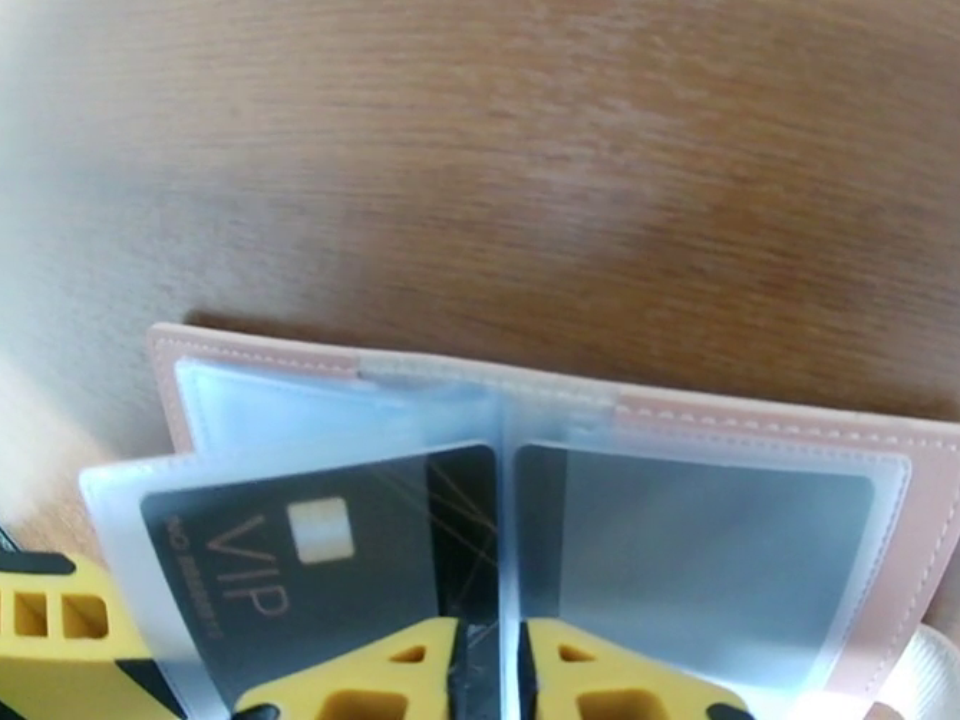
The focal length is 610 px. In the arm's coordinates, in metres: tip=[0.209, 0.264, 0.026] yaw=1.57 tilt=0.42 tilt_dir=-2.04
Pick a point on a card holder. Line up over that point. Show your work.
Card holder: at (937, 479)
Going straight down, the gripper lands at: (535, 604)
Gap right in the image ≈ 0.063 m
Gap up in the image ≈ 0.029 m
Image right, in the arm's axes = (cos(yaw), sin(yaw)) = (cos(1.57), sin(1.57)) = (0.001, 1.000)
Image up, in the arm's axes = (-sin(yaw), cos(yaw)) = (-1.000, 0.001)
Move = gap right * image right + gap up * image up = 0.063 * (0.001, 1.000) + 0.029 * (-1.000, 0.001) = (-0.029, 0.063) m
Goal = tip + move = (0.209, 0.264) + (-0.029, 0.063) = (0.180, 0.327) m
Distance to move = sqrt((-0.029)^2 + 0.063^2) = 0.069 m
Lined up to begin with (within 0.02 m)? 0.069 >= 0.02, so no
